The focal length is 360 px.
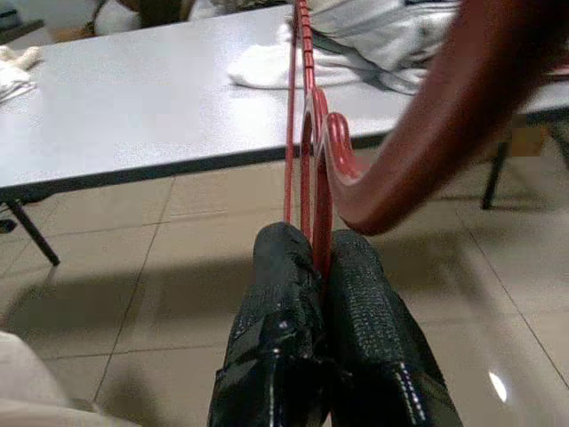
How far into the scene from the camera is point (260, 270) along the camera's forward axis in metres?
0.07

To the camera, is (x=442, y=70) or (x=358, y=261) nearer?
(x=442, y=70)

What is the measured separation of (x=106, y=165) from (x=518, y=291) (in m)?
1.10

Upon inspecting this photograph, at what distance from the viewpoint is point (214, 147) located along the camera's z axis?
384 mm

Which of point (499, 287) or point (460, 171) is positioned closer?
point (460, 171)

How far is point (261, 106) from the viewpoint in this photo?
17.59 inches

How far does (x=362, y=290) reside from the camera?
66mm

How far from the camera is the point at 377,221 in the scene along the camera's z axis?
5.7cm

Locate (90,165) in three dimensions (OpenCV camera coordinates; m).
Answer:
(-0.222, -0.053, 0.404)

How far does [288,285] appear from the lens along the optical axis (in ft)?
0.21

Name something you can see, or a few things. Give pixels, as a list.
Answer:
- red hanger (307, 133)

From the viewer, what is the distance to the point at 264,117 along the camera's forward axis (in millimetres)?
422

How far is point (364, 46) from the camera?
384 mm

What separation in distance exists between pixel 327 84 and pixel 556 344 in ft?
2.99

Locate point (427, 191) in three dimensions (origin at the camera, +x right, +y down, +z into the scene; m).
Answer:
(0.019, -0.003, 0.048)

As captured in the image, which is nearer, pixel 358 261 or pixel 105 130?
pixel 358 261

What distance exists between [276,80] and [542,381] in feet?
2.99

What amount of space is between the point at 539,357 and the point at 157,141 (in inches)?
39.29
